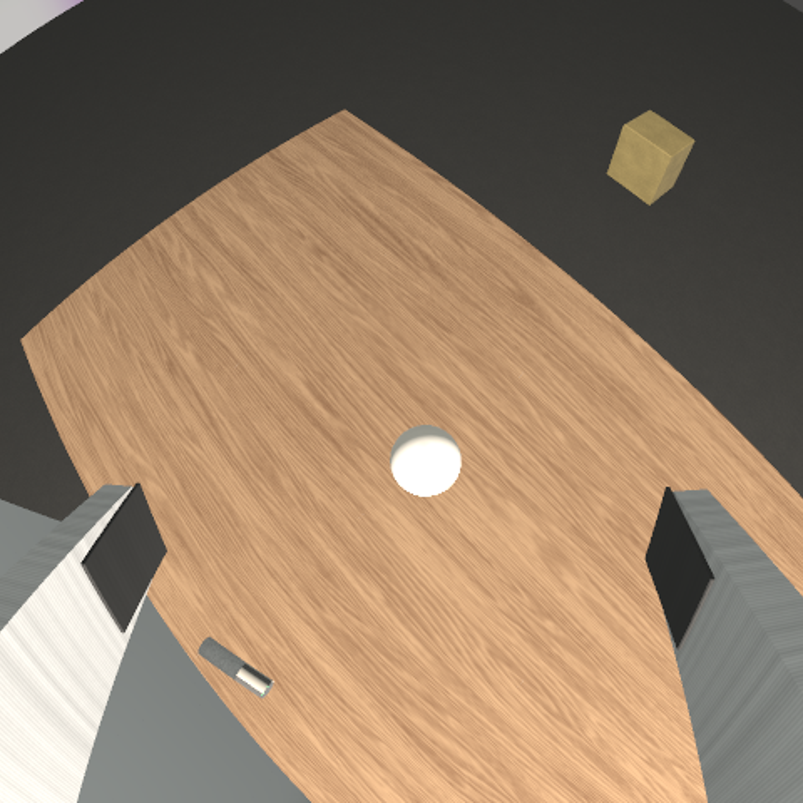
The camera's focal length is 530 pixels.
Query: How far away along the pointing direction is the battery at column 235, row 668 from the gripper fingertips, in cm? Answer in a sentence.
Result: For the fingertips to be even with the battery at column 235, row 668, the arm must advance 14.8 centimetres.
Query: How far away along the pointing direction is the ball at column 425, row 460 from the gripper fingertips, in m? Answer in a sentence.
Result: The gripper's remaining advance to be level with the ball at column 425, row 460 is 0.258 metres.
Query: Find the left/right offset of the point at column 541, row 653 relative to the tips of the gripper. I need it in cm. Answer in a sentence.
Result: Taken left-right from the claw, the point at column 541, row 653 is located 8.5 centimetres right.
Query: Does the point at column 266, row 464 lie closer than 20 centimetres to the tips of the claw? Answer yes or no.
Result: No.
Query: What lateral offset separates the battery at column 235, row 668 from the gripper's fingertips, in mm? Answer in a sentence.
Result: Taken left-right from the claw, the battery at column 235, row 668 is located 158 millimetres left.
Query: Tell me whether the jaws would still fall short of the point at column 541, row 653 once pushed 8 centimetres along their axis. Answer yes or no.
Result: Yes.
